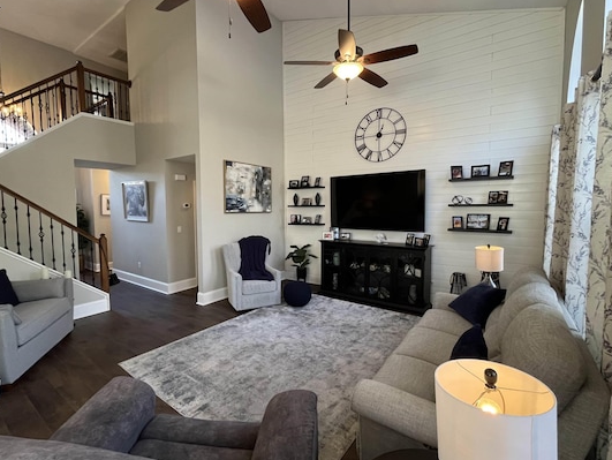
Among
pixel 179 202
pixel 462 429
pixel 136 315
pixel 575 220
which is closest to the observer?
pixel 462 429

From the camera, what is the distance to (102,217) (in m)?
7.18

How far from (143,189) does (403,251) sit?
178 inches

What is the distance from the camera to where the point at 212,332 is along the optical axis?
364 centimetres

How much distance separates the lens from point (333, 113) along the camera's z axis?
5.51 meters

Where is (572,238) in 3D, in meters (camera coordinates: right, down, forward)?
(1.91, 0.06, 2.35)

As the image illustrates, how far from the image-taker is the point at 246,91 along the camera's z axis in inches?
206

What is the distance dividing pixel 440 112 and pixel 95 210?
24.6 feet

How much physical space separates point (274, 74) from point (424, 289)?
4637 millimetres

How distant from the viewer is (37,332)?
9.26 ft

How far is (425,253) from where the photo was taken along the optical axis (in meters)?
4.52

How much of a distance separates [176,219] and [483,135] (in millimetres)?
4938

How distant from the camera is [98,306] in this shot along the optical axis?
4.22 meters

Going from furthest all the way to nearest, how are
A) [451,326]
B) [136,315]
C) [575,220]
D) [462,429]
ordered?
[136,315], [451,326], [575,220], [462,429]

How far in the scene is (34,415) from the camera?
217 centimetres

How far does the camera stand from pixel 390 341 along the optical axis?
348 cm

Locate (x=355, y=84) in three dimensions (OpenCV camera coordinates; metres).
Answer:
(0.82, -2.46, 5.25)

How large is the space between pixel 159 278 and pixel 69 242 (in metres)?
1.54

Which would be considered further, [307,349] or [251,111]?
[251,111]

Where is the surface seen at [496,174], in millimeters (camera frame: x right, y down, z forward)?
(2556, -755, 4338)

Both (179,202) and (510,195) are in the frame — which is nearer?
(510,195)

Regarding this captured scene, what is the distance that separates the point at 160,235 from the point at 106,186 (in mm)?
3213

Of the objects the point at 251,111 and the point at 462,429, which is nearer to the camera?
the point at 462,429
